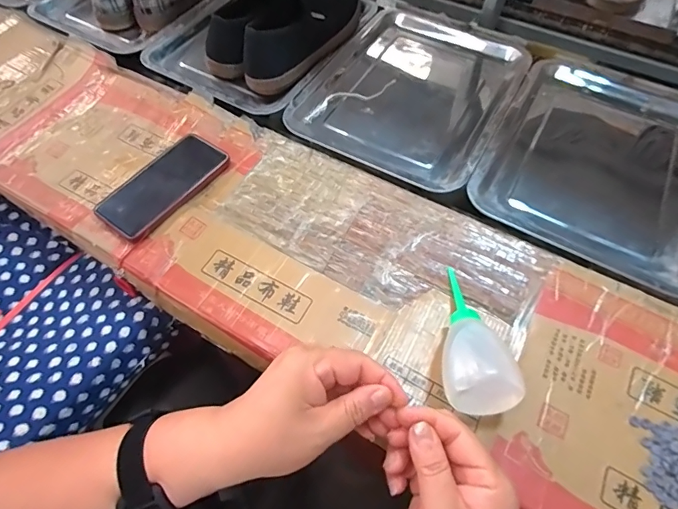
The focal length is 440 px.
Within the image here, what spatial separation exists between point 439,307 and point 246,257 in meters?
0.217

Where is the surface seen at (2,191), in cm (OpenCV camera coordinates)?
(-44.1, -8.2, 54.2)

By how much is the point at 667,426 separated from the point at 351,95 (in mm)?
543

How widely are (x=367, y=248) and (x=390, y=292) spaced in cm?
5.9

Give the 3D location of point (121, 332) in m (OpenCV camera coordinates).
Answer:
(-0.257, 0.091, 0.502)

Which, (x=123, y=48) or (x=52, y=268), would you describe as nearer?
(x=52, y=268)

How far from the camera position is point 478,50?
72.7cm

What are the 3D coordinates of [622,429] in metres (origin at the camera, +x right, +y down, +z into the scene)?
(0.255, 0.158, 0.418)

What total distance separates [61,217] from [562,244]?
60.0 centimetres

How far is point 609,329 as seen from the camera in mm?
462

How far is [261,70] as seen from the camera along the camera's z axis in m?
0.623

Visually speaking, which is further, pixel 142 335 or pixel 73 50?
pixel 73 50

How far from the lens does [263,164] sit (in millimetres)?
570

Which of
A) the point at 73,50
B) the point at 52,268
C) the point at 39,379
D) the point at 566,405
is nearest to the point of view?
the point at 566,405

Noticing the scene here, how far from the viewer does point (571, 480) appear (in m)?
0.393

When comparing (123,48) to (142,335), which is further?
(123,48)

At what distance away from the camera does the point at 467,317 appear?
42.9 cm

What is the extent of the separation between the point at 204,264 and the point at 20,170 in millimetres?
299

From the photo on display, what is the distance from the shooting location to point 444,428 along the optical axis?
0.301 m

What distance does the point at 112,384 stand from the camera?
1.639 feet

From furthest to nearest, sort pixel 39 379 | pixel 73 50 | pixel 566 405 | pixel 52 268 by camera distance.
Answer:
pixel 73 50 > pixel 52 268 > pixel 39 379 > pixel 566 405

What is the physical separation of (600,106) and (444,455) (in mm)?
627

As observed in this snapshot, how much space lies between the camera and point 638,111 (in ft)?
2.214
